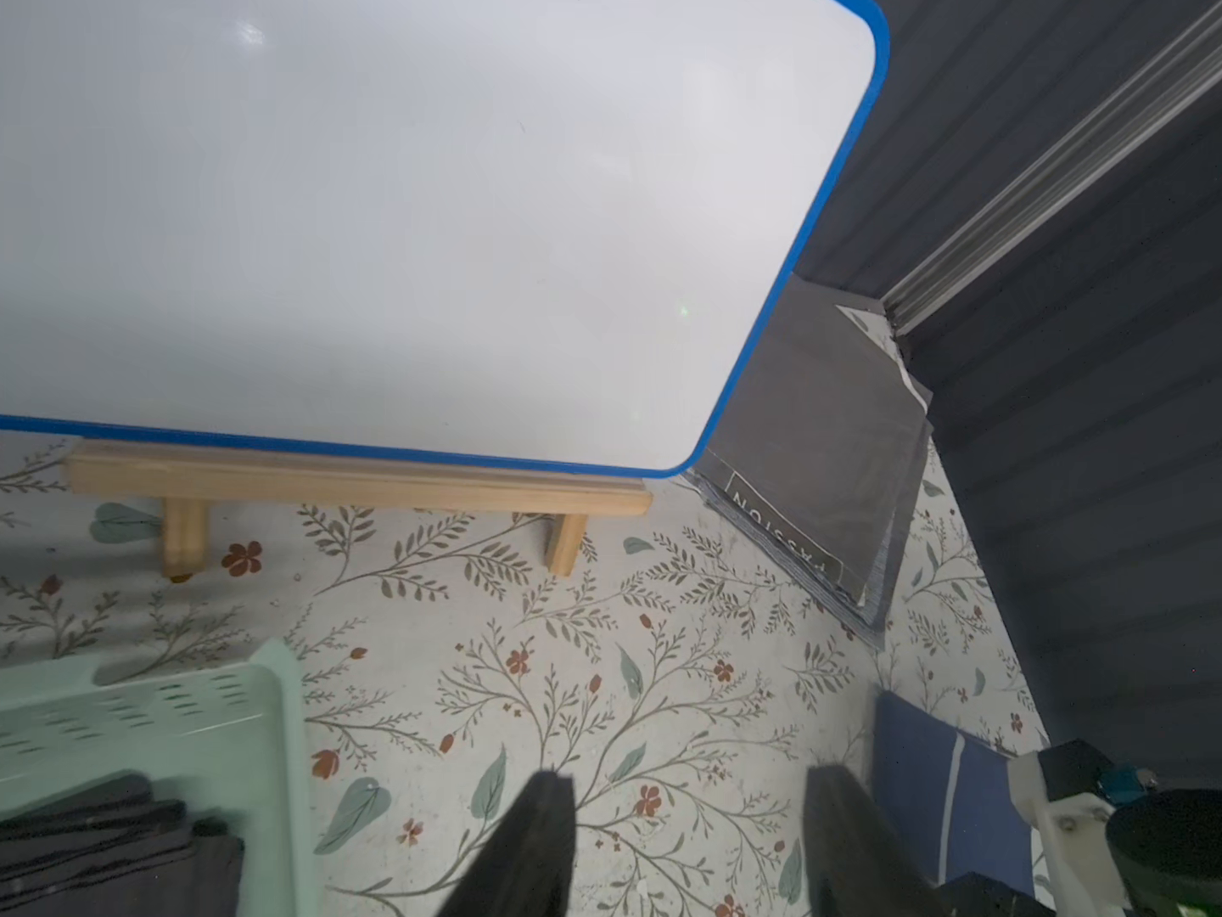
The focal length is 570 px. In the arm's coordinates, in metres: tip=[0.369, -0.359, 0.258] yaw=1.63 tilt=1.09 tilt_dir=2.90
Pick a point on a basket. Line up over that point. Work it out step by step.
Basket: pixel (35, 757)
Going straight down, the gripper lands at: (439, 826)
Offset right in the picture ≈ -0.155 m
Offset up in the picture ≈ 0.021 m
Picture right, in the arm's axes = (cos(yaw), sin(yaw)) = (cos(1.63), sin(1.63)) = (-0.059, 0.998)
Picture up, in the arm's axes = (-sin(yaw), cos(yaw)) = (-0.998, -0.059)
Move = offset right × picture right + offset up × picture up = -0.155 × (-0.059, 0.998) + 0.021 × (-0.998, -0.059) = (-0.012, -0.156) m
New position = tip + move = (0.369, -0.359) + (-0.012, -0.156) = (0.357, -0.515) m
Length of the move = √((-0.012)² + (-0.156)²) = 0.156 m
Lined up before moving (within 0.02 m)? 0.156 ≥ 0.02, so no
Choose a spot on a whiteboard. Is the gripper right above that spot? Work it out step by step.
Whiteboard: pixel (352, 209)
Going straight down, the gripper lands at: (439, 826)
Offset right in the picture ≈ -0.089 m
Offset up in the picture ≈ 0.159 m
Picture right, in the arm's axes = (cos(yaw), sin(yaw)) = (cos(1.63), sin(1.63)) = (-0.059, 0.998)
Picture up, in the arm's axes = (-sin(yaw), cos(yaw)) = (-0.998, -0.059)
Move = offset right × picture right + offset up × picture up = -0.089 × (-0.059, 0.998) + 0.159 × (-0.998, -0.059) = (-0.153, -0.098) m
New position = tip + move = (0.369, -0.359) + (-0.153, -0.098) = (0.216, -0.457) m
Length of the move = √((-0.153)² + (-0.098)²) = 0.182 m
Lined up (within 0.02 m)? 0.182 ≥ 0.02, so no
